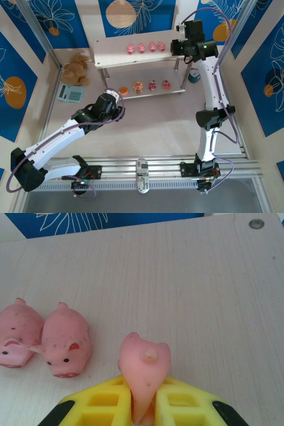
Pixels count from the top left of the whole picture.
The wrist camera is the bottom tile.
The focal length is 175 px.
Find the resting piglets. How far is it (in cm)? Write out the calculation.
Pixel: (66, 341)
Opposite edges: (49, 367), (83, 317)
Span in pixels = √((83 − 49)² + (367 − 317)²) = 60 px
Physical span ≈ 3.8 cm
Distance from the camera = focal length × physical span ÷ span in pixels = 175 × 3.8 ÷ 60 = 11.1 cm
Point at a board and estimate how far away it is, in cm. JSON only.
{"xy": [199, 293], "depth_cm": 13.5}
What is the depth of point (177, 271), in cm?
14.8
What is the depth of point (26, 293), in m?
0.166
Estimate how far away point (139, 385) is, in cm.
6.9
